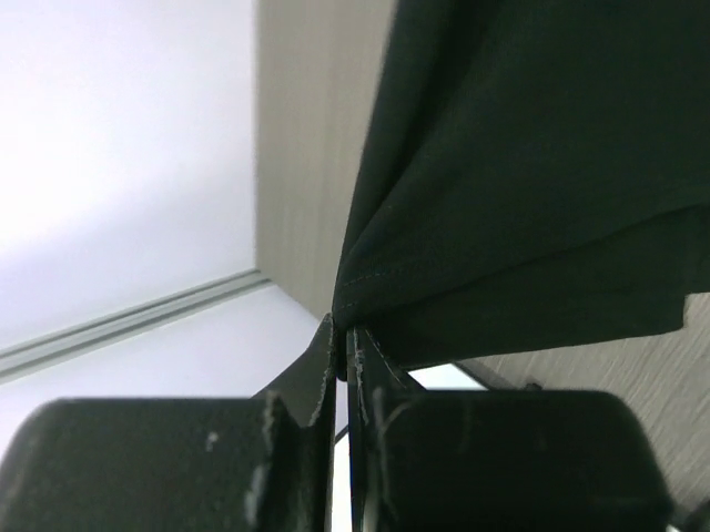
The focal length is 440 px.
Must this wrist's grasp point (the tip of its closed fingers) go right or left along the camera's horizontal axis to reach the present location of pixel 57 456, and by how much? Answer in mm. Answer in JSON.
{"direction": "left", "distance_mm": 18}

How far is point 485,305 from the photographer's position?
0.556ft

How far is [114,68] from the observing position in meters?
0.470

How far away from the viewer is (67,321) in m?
0.560

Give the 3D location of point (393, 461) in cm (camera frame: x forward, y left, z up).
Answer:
(3.3, -0.3, -1.5)

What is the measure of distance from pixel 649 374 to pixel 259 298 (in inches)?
21.35

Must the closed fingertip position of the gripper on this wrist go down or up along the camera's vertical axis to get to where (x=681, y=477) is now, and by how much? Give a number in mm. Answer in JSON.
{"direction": "down", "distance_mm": 139}

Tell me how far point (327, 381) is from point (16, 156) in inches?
20.21

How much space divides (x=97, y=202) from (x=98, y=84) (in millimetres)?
135

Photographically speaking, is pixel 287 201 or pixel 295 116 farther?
pixel 287 201

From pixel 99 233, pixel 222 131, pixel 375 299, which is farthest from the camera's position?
pixel 222 131

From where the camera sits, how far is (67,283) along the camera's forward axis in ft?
1.763

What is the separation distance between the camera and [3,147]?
43.3 centimetres

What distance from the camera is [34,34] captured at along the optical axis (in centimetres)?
41.1

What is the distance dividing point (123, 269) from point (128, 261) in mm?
14

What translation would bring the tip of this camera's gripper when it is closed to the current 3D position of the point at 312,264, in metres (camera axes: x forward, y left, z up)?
(0.458, 0.057, 0.024)

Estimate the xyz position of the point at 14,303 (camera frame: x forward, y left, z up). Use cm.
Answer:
(50.5, 40.1, -4.1)

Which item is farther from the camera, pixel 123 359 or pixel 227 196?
pixel 227 196

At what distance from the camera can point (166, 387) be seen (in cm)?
54.1

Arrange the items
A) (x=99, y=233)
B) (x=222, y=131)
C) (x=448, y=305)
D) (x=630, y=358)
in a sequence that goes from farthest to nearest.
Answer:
(x=222, y=131)
(x=99, y=233)
(x=630, y=358)
(x=448, y=305)

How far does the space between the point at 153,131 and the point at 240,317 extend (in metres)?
0.288

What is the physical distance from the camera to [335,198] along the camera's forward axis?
528 mm

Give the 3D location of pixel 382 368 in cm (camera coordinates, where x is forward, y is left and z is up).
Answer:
(9.6, -0.6, -2.2)

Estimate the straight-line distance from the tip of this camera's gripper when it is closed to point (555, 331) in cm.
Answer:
9.1

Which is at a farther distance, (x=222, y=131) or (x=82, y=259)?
(x=222, y=131)

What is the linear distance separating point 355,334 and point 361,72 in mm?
387

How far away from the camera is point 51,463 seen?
0.100ft
